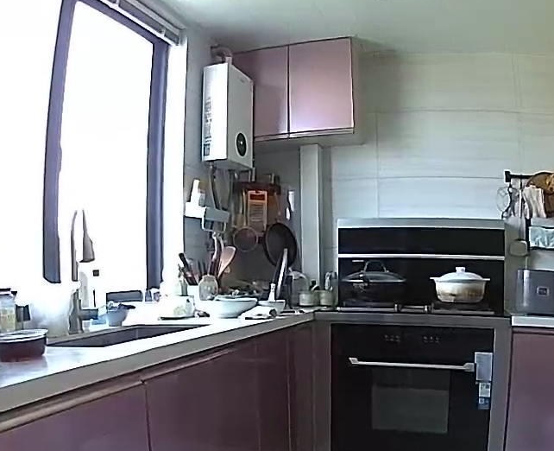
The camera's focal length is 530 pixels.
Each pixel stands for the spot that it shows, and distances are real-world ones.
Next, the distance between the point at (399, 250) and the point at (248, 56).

I get 142 centimetres.

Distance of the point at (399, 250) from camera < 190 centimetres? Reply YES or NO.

NO

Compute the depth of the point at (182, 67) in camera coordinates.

Roughly 258 centimetres from the viewpoint.

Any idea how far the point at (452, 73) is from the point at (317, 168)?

It's about 97 centimetres.

